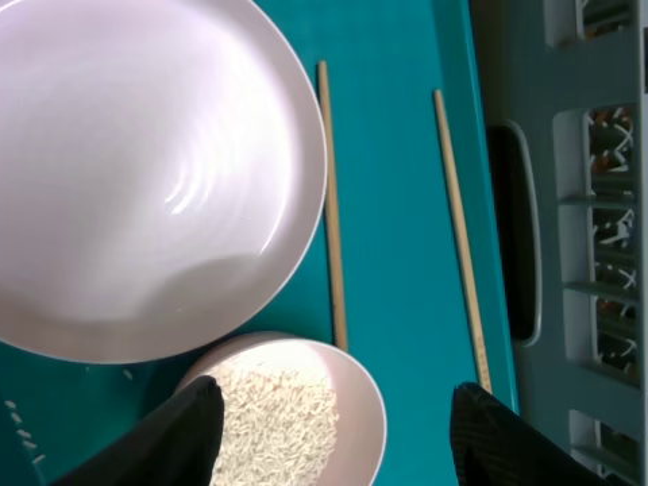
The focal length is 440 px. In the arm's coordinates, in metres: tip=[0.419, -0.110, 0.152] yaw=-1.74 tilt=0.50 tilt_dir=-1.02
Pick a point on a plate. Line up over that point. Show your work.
Plate: pixel (116, 141)
Spot straight below the gripper: (227, 271)
Error right in the picture ≈ -0.050 m
Error up in the picture ≈ 0.067 m
Picture right, in the arm's axes = (cos(yaw), sin(yaw)) = (cos(-1.74), sin(-1.74)) = (-0.168, -0.986)
Picture up, in the arm's axes = (-sin(yaw), cos(yaw)) = (0.986, -0.168)
Move = error right × picture right + error up × picture up = -0.050 × (-0.168, -0.986) + 0.067 × (0.986, -0.168) = (0.074, 0.038) m
Goal = tip + move = (0.419, -0.110) + (0.074, 0.038) = (0.493, -0.072) m
Length of the move = √(0.074² + 0.038²) = 0.083 m
Lined up already (within 0.02 m)? 0.083 ≥ 0.02, so no
